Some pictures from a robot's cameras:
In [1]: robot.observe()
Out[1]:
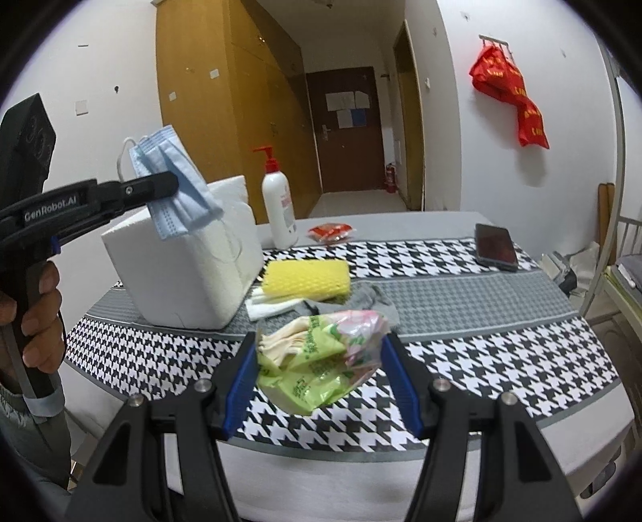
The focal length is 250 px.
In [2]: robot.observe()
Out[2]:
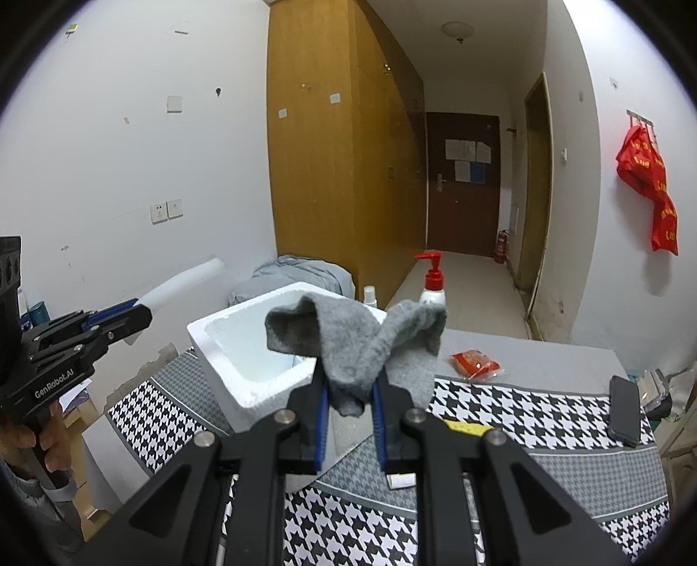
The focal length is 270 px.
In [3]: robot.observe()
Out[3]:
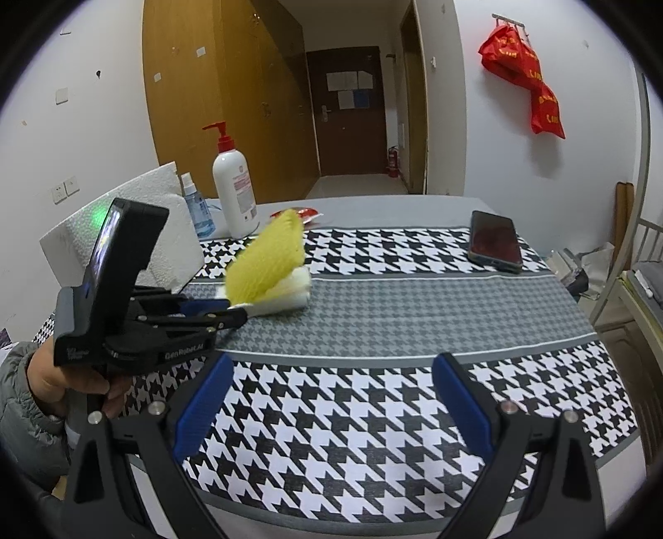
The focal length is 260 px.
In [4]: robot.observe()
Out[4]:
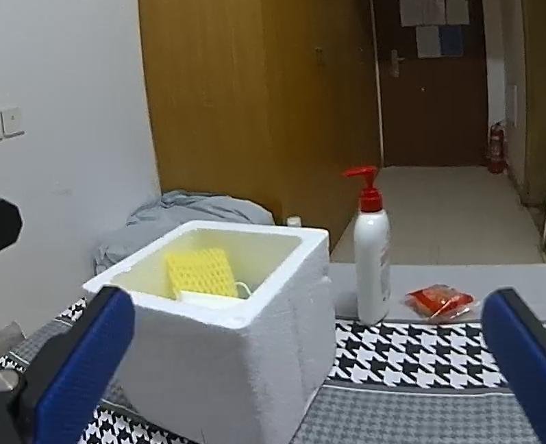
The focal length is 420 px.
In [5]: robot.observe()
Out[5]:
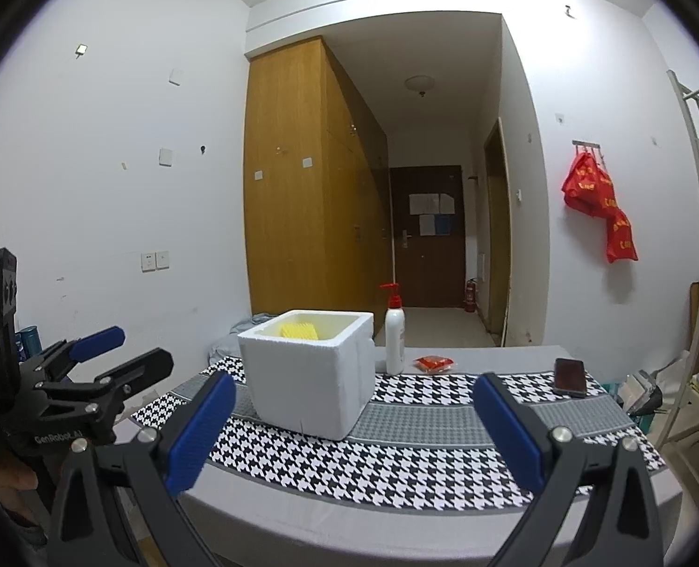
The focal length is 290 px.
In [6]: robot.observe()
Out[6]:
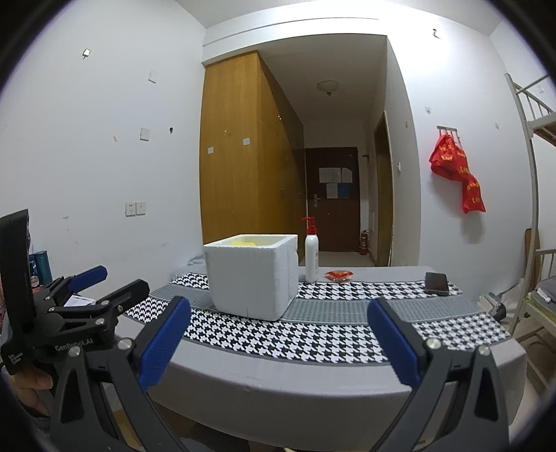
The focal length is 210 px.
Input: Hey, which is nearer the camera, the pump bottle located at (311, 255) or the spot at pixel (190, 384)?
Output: The spot at pixel (190, 384).
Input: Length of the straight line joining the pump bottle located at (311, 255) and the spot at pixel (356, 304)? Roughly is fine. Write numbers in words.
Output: Twenty centimetres.
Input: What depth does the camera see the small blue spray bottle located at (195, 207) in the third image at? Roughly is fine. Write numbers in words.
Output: Forty-one centimetres.
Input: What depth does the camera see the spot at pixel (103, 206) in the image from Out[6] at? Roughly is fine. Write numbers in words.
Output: Ninety centimetres.
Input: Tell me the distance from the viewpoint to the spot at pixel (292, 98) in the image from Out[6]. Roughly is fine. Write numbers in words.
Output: Two hundred sixty-nine centimetres.
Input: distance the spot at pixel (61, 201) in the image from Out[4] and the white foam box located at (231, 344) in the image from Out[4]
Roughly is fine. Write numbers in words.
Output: One hundred twenty-nine centimetres.
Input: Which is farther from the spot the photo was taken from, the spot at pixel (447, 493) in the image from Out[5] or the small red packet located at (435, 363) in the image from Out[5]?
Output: The small red packet located at (435, 363) in the image from Out[5].
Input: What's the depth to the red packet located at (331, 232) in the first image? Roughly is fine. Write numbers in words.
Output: Forty-five centimetres.
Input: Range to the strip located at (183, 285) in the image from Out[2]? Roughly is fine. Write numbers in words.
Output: Eighteen centimetres.
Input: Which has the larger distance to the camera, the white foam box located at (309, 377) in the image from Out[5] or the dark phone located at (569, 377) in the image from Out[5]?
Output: The dark phone.
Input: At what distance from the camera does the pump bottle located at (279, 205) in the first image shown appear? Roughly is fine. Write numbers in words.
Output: Forty-two centimetres.
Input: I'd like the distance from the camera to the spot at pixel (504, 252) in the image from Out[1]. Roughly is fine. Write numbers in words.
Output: Thirty-three centimetres.
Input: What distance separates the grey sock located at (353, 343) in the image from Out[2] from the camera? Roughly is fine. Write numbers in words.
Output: Ten centimetres.
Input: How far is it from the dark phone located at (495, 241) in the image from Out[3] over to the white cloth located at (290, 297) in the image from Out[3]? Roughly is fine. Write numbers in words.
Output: Twenty-eight centimetres.
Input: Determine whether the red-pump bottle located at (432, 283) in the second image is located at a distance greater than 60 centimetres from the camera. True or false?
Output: False.
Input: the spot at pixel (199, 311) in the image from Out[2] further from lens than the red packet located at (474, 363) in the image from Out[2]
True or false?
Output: True.
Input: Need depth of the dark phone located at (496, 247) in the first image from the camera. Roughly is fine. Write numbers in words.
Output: Thirty-five centimetres.
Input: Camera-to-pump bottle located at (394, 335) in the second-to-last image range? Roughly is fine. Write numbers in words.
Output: Fifty-eight centimetres.
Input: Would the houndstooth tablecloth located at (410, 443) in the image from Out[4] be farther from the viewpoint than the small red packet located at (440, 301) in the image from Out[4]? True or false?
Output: False.
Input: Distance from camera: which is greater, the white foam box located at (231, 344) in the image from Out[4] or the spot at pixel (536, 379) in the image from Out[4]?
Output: The white foam box located at (231, 344) in the image from Out[4].
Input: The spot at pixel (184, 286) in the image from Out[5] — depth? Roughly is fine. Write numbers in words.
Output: One hundred thirty-two centimetres.
